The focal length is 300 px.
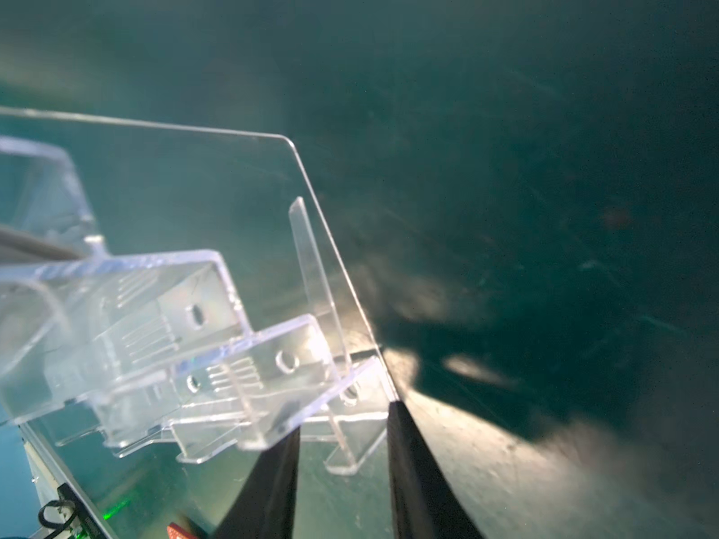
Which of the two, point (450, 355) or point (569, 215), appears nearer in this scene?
point (569, 215)

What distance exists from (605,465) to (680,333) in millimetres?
37

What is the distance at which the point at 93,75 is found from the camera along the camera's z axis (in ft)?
0.50

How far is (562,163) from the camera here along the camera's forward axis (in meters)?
0.07

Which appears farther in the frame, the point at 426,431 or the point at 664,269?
the point at 426,431

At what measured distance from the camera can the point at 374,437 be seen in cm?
11.5

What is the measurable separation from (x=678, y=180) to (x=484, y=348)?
2.14 inches

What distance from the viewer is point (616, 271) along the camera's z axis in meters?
0.08

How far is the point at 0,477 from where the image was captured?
1.617ft

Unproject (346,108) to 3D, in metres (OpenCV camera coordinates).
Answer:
(-0.005, -0.048, 0.094)

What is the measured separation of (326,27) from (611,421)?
12.9cm

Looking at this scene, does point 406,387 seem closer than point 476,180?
No

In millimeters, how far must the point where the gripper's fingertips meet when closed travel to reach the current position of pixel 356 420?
21

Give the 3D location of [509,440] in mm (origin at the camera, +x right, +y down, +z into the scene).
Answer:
(44, 47, 97)

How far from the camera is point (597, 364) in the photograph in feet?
0.27

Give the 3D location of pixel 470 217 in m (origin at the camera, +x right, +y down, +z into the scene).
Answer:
(0.030, -0.014, 0.087)

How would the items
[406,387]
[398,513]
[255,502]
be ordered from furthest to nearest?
[406,387]
[398,513]
[255,502]

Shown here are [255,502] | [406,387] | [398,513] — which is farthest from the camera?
[406,387]

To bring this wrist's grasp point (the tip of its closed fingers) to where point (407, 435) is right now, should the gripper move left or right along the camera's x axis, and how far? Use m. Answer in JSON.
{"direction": "right", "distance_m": 0.022}

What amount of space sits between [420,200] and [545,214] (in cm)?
3.1

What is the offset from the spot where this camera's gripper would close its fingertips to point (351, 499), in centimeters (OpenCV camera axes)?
(0.5, 4.6, 3.9)

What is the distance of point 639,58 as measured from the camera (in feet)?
0.22

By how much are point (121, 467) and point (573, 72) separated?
0.41m

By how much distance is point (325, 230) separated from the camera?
10.8 centimetres

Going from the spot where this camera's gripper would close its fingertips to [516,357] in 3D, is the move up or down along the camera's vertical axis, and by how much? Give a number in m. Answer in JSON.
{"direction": "up", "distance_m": 0.025}

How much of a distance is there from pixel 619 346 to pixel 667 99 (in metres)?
0.05

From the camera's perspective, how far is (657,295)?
0.243 ft
